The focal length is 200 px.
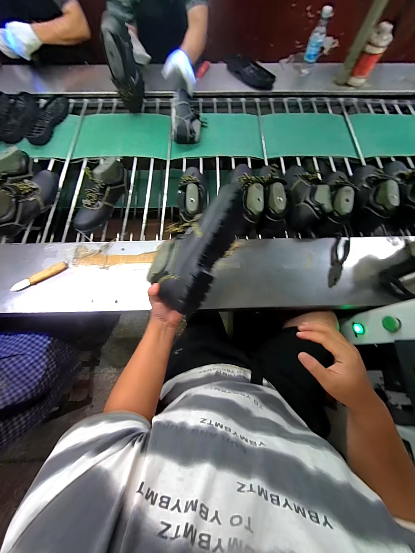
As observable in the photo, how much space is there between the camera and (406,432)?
0.498 meters

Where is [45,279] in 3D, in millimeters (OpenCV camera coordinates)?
(-522, 9, 654)

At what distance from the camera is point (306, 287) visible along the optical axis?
2.194 feet

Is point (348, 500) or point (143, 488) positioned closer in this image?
point (143, 488)

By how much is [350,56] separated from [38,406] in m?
2.028

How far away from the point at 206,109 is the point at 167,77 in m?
0.227

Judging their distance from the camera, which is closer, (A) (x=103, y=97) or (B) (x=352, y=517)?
(B) (x=352, y=517)

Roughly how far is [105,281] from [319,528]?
26.16 inches

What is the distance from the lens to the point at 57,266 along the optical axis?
2.158 feet

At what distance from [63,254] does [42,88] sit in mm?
1290

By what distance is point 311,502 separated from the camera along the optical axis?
194mm

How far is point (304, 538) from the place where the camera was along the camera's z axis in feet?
0.547

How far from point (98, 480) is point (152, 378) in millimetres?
269

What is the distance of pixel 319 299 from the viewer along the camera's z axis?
659 mm

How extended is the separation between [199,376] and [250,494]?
33.1cm

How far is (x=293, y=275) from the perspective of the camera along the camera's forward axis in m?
0.673

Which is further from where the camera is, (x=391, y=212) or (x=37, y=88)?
(x=37, y=88)

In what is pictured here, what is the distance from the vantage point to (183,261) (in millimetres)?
401

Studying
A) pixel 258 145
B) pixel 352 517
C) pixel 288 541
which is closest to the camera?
pixel 288 541

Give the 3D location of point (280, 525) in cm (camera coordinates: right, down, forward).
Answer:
(6.2, 21.0, 17.1)

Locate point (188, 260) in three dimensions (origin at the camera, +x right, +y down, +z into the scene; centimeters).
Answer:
(-3.7, -3.2, 39.5)

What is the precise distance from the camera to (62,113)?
1016mm

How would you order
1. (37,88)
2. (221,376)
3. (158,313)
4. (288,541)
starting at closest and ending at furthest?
(288,541), (158,313), (221,376), (37,88)
